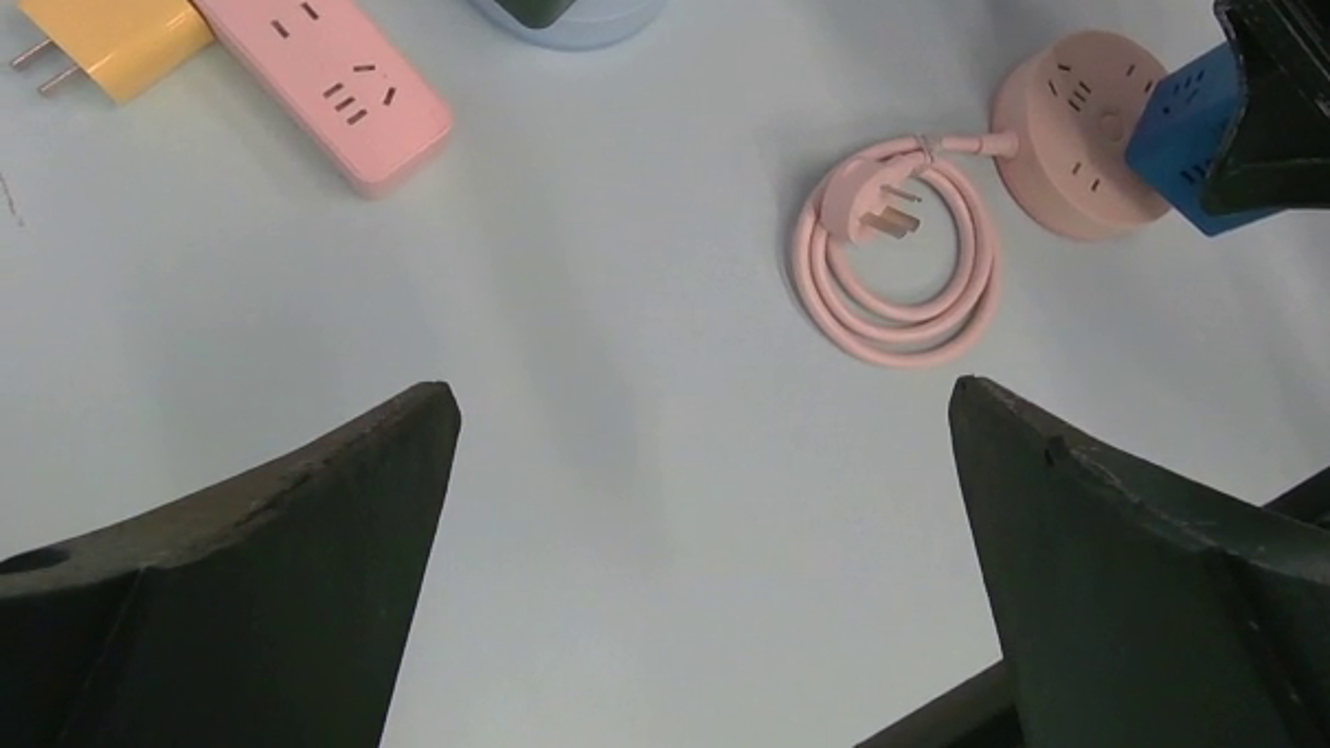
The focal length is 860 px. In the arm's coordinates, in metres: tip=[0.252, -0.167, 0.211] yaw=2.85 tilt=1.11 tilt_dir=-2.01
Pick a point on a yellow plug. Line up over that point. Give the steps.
Yellow plug: at (110, 12)
Going straight down, the gripper lands at: (559, 444)
Gap right in the picture: about -0.163 m
Gap up in the picture: about 0.145 m
Picture right, in the arm's axes = (cos(yaw), sin(yaw)) = (cos(2.85), sin(2.85)) = (-0.958, 0.287)
Picture up, in the arm's axes = (-sin(yaw), cos(yaw)) = (-0.287, -0.958)
Move = gap right * picture right + gap up * picture up = -0.163 * (-0.958, 0.287) + 0.145 * (-0.287, -0.958) = (0.115, -0.186) m
New position = tip + move = (0.252, -0.167) + (0.115, -0.186) = (0.367, -0.353) m
Distance to move = sqrt(0.115^2 + (-0.186)^2) = 0.219 m
Lined up already (within 0.02 m)? 0.219 >= 0.02, so no
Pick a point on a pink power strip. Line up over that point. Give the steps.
Pink power strip: at (275, 7)
Going straight down, the gripper lands at: (559, 444)
Gap right in the picture: about -0.111 m
Gap up in the picture: about 0.154 m
Picture right, in the arm's axes = (cos(yaw), sin(yaw)) = (cos(2.85), sin(2.85)) = (-0.958, 0.287)
Picture up, in the arm's axes = (-sin(yaw), cos(yaw)) = (-0.287, -0.958)
Move = gap right * picture right + gap up * picture up = -0.111 * (-0.958, 0.287) + 0.154 * (-0.287, -0.958) = (0.062, -0.179) m
New position = tip + move = (0.252, -0.167) + (0.062, -0.179) = (0.314, -0.346) m
Distance to move = sqrt(0.062^2 + (-0.179)^2) = 0.189 m
Lined up already (within 0.02 m)? 0.189 >= 0.02, so no
